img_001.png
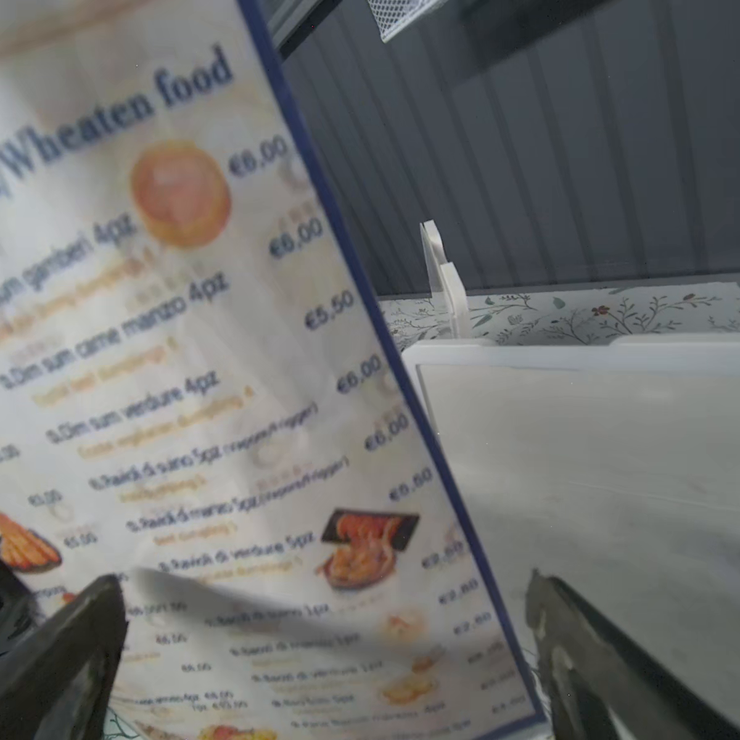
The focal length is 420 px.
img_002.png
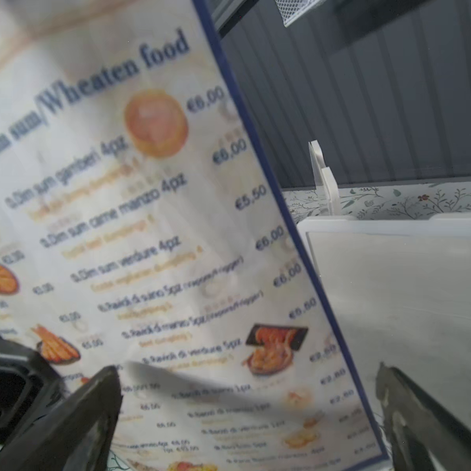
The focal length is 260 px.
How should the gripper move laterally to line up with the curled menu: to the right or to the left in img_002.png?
left
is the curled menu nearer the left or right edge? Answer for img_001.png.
left
